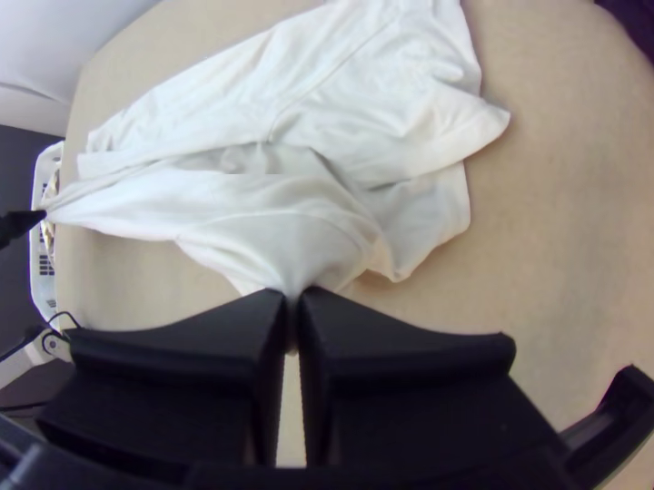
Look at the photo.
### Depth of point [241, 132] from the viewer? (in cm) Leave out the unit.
26.5

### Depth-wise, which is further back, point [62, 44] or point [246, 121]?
point [62, 44]

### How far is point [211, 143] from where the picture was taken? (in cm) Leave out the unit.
28.2

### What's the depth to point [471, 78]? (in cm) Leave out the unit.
18.9

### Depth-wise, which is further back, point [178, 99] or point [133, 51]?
point [133, 51]

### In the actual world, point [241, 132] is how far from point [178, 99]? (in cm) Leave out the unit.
14.7

